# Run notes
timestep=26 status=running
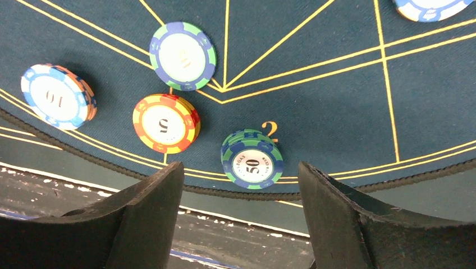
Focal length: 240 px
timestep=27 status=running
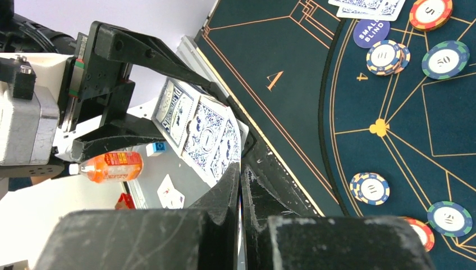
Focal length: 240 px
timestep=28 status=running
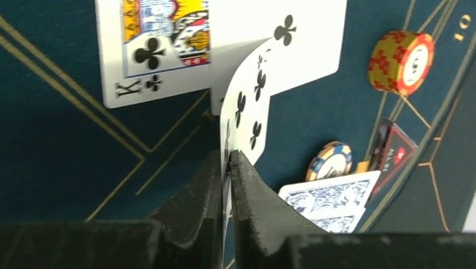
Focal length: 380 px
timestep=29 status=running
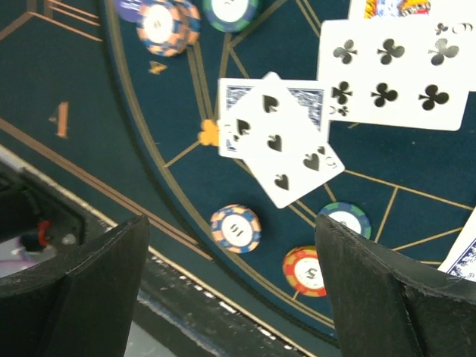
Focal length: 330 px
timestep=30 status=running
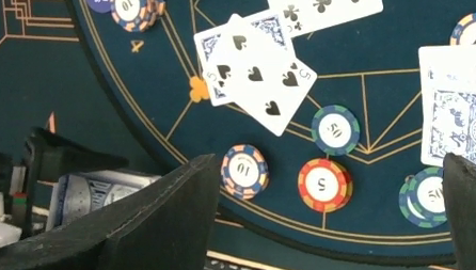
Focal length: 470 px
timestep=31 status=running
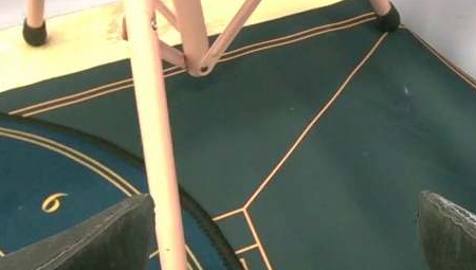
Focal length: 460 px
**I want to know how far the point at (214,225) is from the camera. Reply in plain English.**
Close to 29cm.

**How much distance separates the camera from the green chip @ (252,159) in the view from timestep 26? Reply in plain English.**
Around 16cm.

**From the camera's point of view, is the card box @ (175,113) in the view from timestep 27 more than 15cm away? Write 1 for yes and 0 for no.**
1

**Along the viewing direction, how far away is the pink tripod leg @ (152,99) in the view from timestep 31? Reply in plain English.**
It's 21cm away.

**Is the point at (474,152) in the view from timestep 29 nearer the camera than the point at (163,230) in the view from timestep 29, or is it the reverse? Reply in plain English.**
The nearer one is the point at (474,152) in the view from timestep 29.

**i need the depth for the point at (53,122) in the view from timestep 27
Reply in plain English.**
I'd estimate 15cm.

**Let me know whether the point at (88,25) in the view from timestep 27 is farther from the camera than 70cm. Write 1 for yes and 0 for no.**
0

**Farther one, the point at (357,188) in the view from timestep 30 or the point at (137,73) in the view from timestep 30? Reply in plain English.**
My answer is the point at (137,73) in the view from timestep 30.

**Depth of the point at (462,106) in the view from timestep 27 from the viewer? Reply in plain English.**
I'd estimate 27cm.

